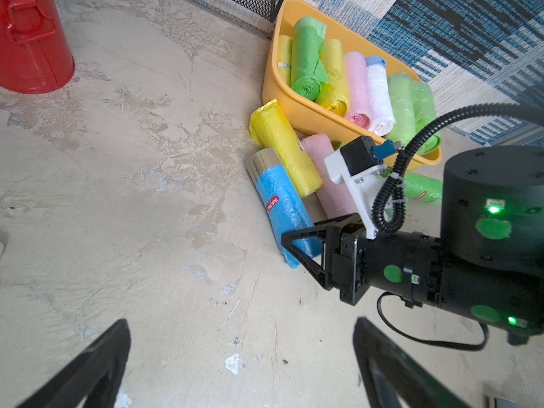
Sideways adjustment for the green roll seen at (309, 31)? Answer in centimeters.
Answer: 10.8 right
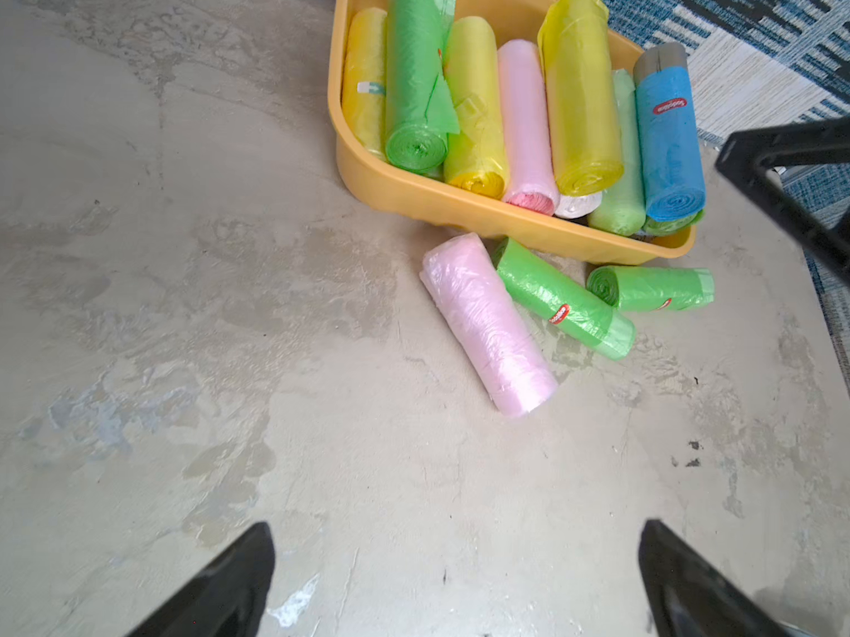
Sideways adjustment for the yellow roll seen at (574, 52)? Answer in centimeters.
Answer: 8.6 right
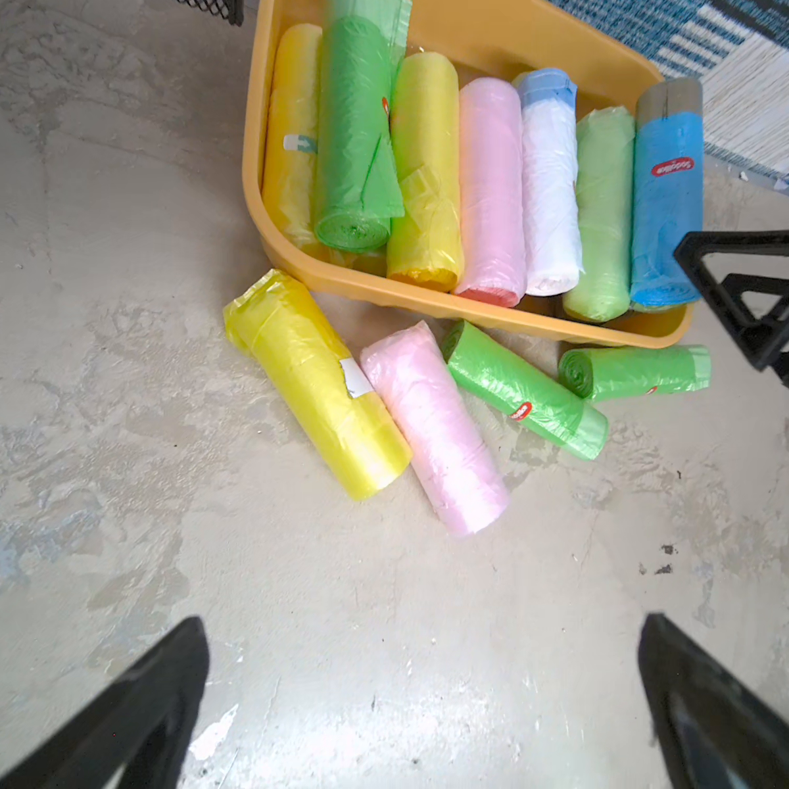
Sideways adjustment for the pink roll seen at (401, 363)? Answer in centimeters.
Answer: 1.6 left
